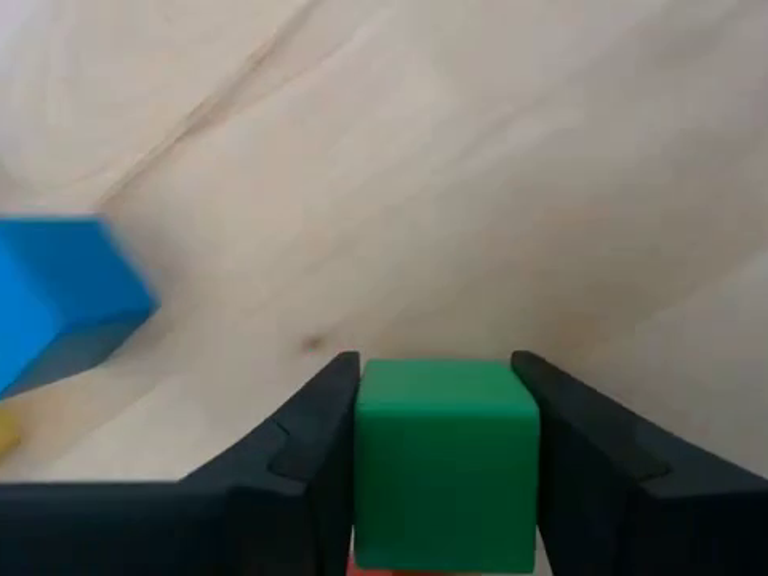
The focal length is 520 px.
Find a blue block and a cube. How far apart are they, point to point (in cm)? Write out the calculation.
Blue block: pixel (36, 298), depth ≈ 9.9 cm
Cube: pixel (445, 410), depth ≈ 8.0 cm
Difference in the image plane ≈ 7.8 cm
Depth difference = 9.9 - 8.0 = 1.9 cm
Total distance = √(difference in the image plane² + depth difference²) = √(7.8² + 1.9²) = 8.0 cm
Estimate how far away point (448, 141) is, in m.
0.10
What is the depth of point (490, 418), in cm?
7.9
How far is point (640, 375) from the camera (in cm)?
9.9
